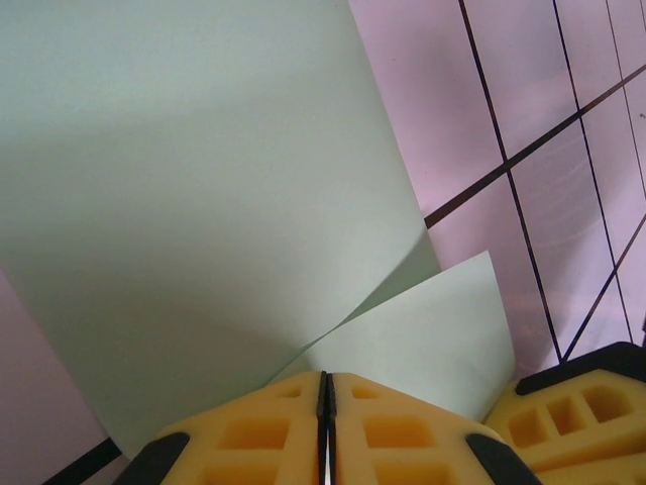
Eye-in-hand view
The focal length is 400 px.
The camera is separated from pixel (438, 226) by 13.6 cm.
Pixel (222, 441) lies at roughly 6.4 cm from the camera.
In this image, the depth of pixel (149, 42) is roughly 8.0 cm.
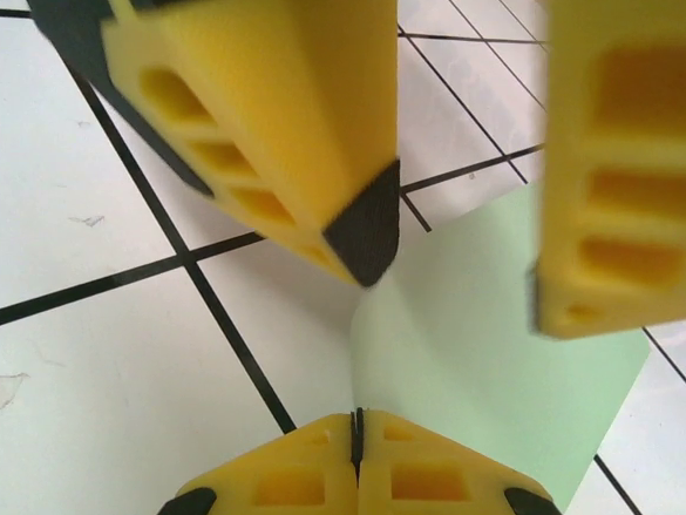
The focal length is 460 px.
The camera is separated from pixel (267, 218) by 8.7 cm.
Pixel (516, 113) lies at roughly 30.9 cm from the camera.
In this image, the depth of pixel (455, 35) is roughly 33.0 cm.
